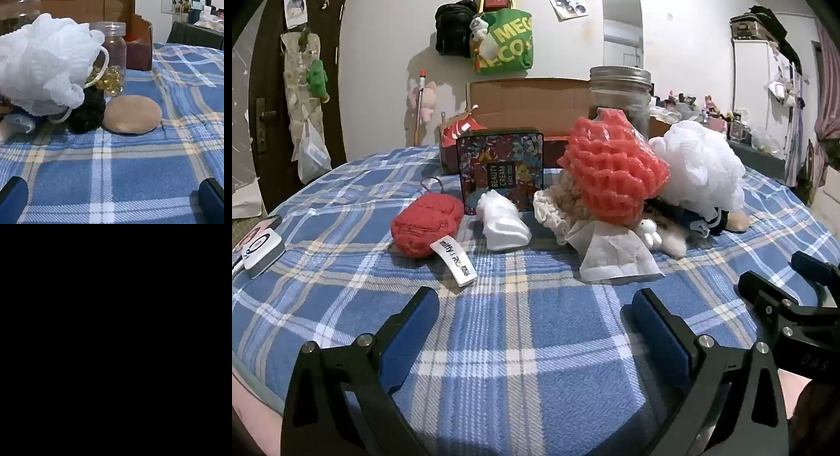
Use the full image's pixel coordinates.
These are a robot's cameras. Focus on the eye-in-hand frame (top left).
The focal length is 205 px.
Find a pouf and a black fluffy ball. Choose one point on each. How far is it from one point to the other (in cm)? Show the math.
Pouf: at (42, 63), depth: about 11.7 cm
Black fluffy ball: at (89, 108), depth: about 15.7 cm
Gap across the image: about 3.6 cm
Depth gap = 15.7 - 11.7 = 4.0 cm
Distance = sqrt(gap across the image^2 + depth gap^2) = sqrt(3.6^2 + 4.0^2) = 5.4 cm
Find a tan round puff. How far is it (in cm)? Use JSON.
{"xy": [133, 114], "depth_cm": 17.0}
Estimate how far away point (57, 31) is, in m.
0.126
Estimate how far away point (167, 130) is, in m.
0.165
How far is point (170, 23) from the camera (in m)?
1.294
